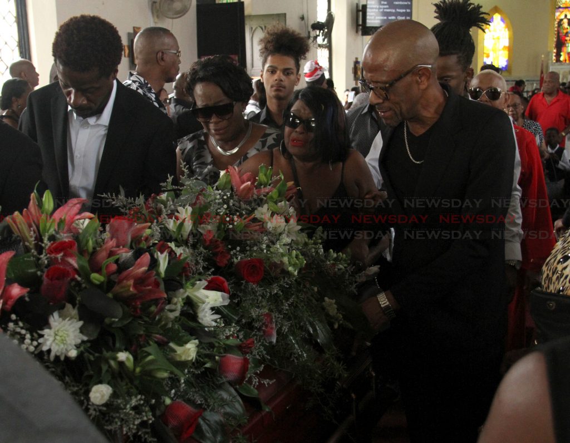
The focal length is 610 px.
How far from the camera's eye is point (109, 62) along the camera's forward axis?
2.66 m

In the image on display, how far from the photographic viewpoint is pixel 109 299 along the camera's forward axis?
136 cm

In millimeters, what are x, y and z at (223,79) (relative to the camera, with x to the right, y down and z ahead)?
(-307, -710, 3021)

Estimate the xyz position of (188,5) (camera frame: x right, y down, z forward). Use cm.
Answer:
(-115, -258, 724)

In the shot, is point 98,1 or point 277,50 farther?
point 98,1

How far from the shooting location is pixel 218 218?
203 centimetres

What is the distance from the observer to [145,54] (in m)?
4.04

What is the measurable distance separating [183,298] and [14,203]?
3.51 ft

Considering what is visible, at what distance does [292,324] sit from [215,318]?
39 cm

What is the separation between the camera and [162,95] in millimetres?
5824

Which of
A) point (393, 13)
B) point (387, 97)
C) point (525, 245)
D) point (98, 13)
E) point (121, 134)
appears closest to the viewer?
point (387, 97)

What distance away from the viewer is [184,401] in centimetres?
151

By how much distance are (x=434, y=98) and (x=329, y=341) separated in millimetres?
954

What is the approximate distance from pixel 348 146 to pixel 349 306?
2.98 ft

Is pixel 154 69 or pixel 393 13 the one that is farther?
pixel 393 13

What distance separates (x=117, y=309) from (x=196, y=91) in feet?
6.23

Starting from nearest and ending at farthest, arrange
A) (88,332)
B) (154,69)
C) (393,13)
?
(88,332) < (154,69) < (393,13)

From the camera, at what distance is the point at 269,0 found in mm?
11859

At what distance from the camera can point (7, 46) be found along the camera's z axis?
5.95 meters

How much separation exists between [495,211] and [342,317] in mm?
644

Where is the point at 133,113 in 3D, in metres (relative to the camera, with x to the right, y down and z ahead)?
(-0.71, -0.51, 2.83)

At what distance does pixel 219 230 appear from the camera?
2020 millimetres
